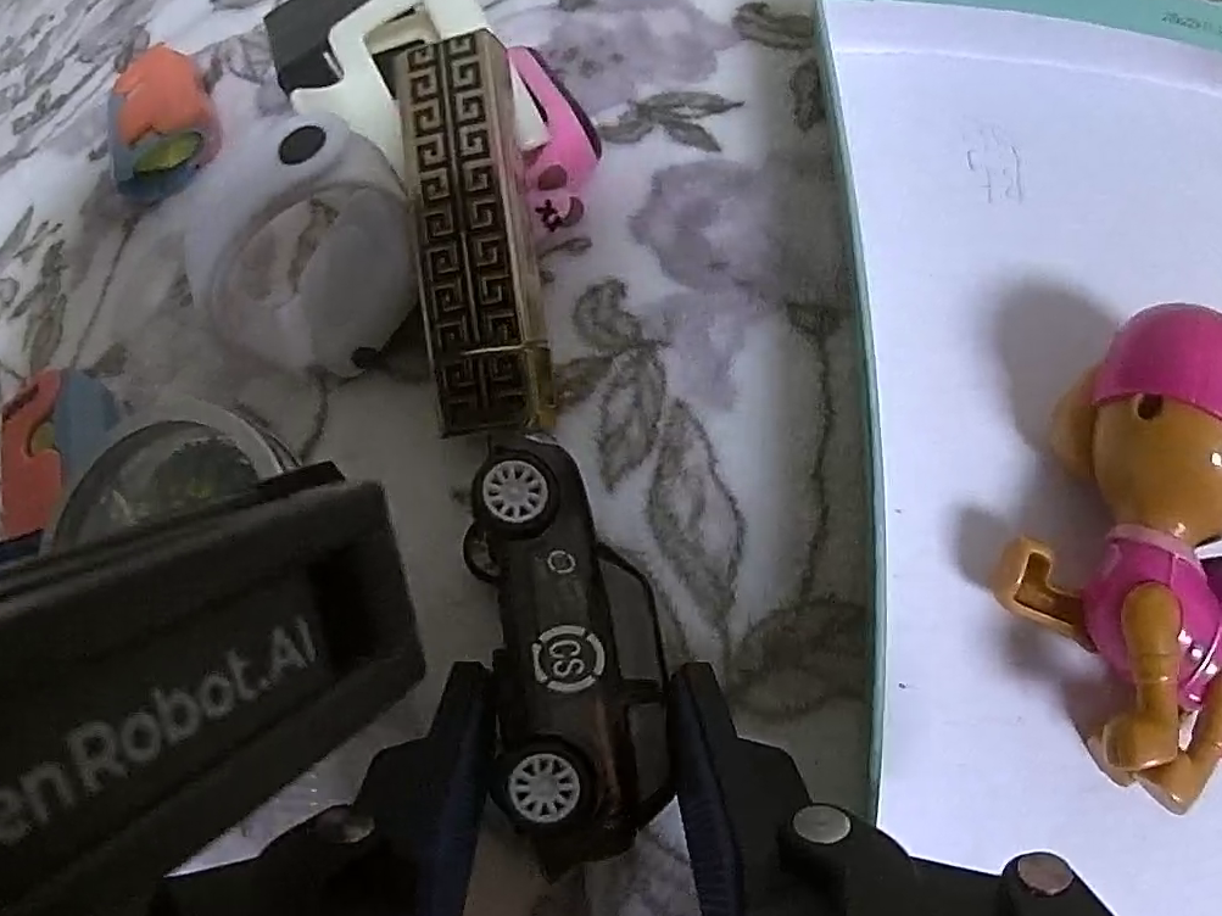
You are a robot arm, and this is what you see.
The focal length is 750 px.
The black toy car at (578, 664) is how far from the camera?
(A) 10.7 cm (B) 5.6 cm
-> (A)
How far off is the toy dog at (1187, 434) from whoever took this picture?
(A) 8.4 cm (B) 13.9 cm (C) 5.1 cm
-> (A)
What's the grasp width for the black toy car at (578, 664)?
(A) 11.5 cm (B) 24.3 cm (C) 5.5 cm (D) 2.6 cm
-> (D)
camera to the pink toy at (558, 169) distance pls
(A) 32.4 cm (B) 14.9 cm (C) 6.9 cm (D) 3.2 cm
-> (B)
